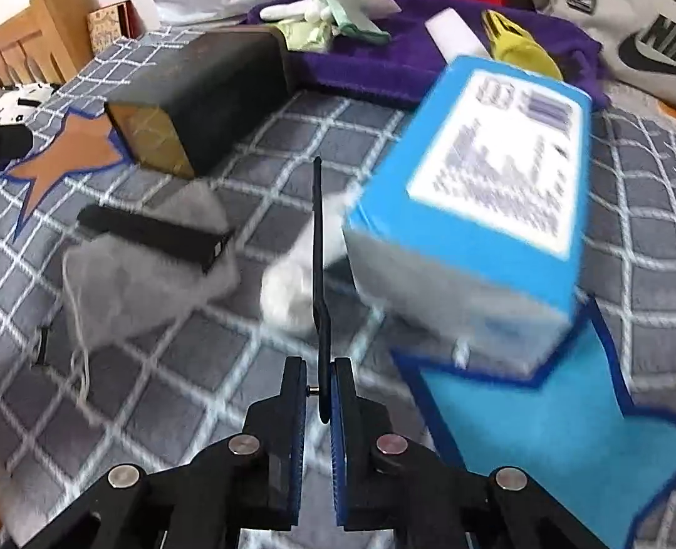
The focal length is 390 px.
Depth estimate for the surface at (466,140), please.
=> About 152 mm.
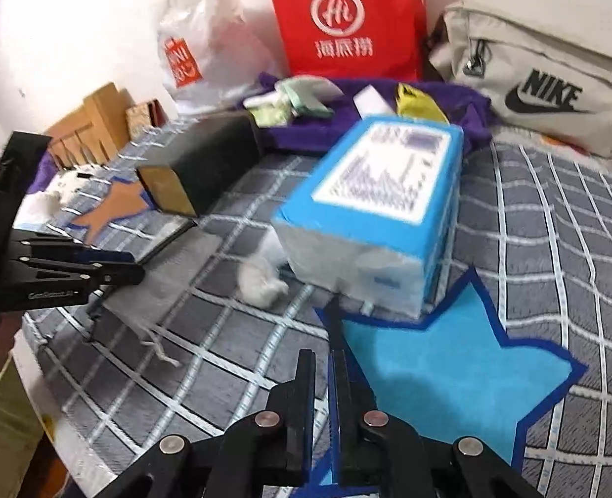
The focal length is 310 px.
Depth estimate for the surface at (494,189), please.
=> About 240 mm.
